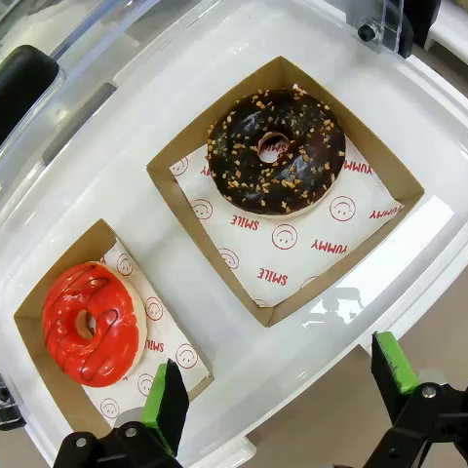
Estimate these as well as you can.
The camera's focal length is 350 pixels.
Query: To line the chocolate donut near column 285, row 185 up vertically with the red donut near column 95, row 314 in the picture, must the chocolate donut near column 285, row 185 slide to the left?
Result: yes
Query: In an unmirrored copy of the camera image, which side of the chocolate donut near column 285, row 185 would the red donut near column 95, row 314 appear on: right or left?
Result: left
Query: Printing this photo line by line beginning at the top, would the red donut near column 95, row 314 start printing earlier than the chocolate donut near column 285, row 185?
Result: no
